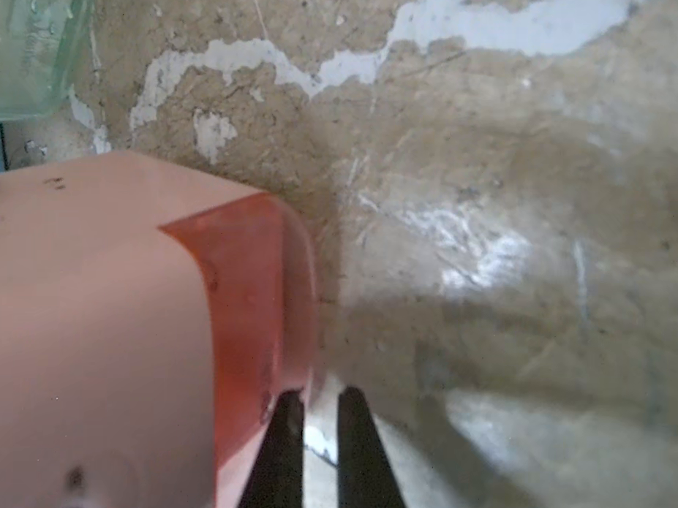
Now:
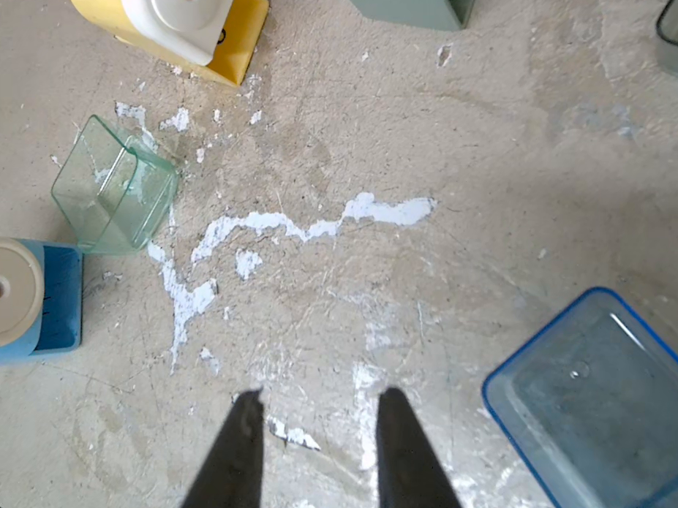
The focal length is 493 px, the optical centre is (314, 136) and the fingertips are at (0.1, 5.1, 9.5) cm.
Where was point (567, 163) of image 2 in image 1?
out of view
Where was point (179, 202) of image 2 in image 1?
[102, 28]
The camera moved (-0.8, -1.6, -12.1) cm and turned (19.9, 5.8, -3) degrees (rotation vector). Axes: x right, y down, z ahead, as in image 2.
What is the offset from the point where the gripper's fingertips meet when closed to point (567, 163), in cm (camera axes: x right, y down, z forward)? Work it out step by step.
In image 1: out of view, so can't triangulate
Depth by eye ≈ 18.0 cm
Right of the camera = (x - centre x) × depth / focal length = (567 - 314) × 18.0 / 493 = 9.2 cm
Down from the camera = (y - centre y) × depth / focal length = (163 - 136) × 18.0 / 493 = 1.0 cm
From the fingertips = (right, down, depth) - fingertips = (9.2, 1.0, 18.0) - (0.1, 5.1, 9.5) = (9.1, -4.1, 8.5) cm
Would the fingertips close on that exact spot? no
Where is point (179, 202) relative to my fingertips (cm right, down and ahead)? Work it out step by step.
In image 1: (102, 28)
Lens distortion: small
With the camera's turn undone = (102, 28) rotated by (-19.9, -5.8, 3) degrees = (46, 188)
Disparity in x = 46 - 179 = -133 px
Pixels from centre = 46 - 314 = -268 px
Depth = (focal length × move right - pixels from centre × move ahead) / disparity = (493 × (-0.8) - (-268) × (-12.1)) / (-133) = (-394.4 - 3242.8) / (-133) = -3637.2 / (-133) = 27.3 cm
Right of the camera ≈ -7.4 cm
Down from the camera ≈ 3.4 cm
From the fingertips = (right, down, depth) - fingertips = (-7.4, 3.4, 27.3) - (0.1, 5.1, 9.5) = (-7.5, -1.7, 17.8) cm
Would the fingertips close on that exact spot? no
